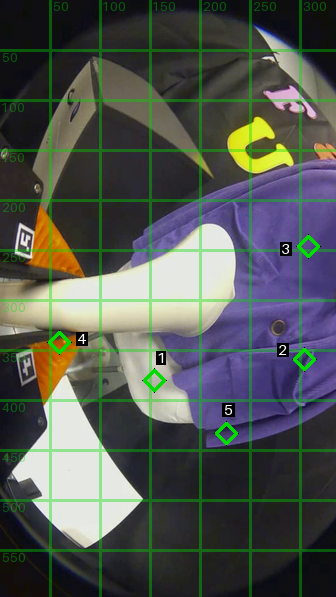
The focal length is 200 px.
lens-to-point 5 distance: 0.294 m
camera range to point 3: 0.208 m
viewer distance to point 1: 0.342 m
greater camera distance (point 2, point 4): point 2
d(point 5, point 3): 0.345 m
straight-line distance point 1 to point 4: 0.274 m
